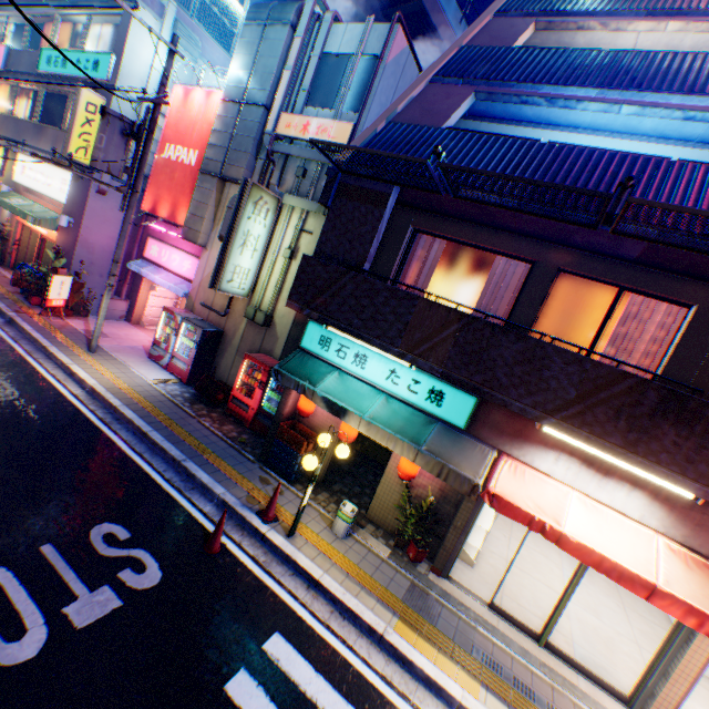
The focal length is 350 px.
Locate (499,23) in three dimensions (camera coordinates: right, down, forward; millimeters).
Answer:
(4008, -9168, 9828)

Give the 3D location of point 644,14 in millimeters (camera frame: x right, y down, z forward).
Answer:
(6965, -8164, 8523)

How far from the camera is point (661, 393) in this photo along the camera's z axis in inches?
195

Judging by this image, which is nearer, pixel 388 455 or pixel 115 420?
pixel 115 420

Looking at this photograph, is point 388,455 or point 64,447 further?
point 388,455

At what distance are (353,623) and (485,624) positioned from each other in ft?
9.07

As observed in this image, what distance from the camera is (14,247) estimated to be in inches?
672

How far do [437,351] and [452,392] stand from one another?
51.1 inches

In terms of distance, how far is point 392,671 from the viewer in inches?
218

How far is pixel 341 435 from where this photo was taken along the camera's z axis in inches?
332

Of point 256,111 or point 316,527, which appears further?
point 256,111

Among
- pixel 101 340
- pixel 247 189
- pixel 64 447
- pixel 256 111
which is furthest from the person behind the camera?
pixel 101 340

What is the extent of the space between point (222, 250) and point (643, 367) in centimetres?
1064

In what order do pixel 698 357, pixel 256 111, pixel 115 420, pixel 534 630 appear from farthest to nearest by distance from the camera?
1. pixel 256 111
2. pixel 115 420
3. pixel 534 630
4. pixel 698 357

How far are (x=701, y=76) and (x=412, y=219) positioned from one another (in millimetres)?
5938

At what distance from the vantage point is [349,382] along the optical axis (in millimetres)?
8203

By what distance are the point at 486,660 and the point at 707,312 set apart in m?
6.91

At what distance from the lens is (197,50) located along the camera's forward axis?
1427cm

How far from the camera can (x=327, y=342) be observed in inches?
338

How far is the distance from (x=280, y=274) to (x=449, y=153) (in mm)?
6451

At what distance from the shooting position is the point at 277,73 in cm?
1145

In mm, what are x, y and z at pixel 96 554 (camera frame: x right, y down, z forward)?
(-4044, 3140, 5566)

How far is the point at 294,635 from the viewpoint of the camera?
5523 mm
